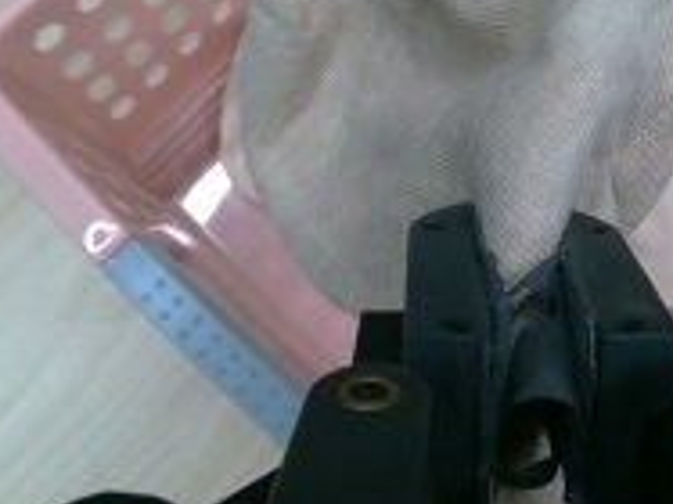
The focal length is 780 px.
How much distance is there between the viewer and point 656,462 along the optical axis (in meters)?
0.075

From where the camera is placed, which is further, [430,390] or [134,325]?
[134,325]

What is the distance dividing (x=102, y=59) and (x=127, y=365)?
9.9 centimetres

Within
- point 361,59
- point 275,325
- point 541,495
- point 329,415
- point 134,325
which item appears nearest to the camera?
point 329,415

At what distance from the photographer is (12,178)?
285mm

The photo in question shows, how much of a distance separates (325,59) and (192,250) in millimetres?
108

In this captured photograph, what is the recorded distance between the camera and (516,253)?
0.095 meters

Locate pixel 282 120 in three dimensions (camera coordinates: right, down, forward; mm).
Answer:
(-9, -24, 147)

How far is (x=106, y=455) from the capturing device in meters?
0.265

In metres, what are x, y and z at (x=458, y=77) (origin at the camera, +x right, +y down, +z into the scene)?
(0.019, -0.026, 0.115)

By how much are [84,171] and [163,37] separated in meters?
0.065

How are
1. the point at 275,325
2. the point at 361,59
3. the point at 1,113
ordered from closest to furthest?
the point at 361,59, the point at 1,113, the point at 275,325

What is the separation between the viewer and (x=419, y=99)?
0.405 ft

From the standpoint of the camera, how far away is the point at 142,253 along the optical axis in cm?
18.6

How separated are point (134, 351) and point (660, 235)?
17.4cm

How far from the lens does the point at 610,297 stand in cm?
8.3

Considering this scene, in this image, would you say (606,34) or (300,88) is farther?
(300,88)

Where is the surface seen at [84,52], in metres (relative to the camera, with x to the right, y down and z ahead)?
(-0.069, -0.056, 0.229)

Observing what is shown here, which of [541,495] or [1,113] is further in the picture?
[1,113]

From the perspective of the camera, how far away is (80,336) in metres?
0.272

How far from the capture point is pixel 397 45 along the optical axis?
127 millimetres

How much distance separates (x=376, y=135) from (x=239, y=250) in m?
0.142

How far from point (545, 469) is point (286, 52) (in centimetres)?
8.8
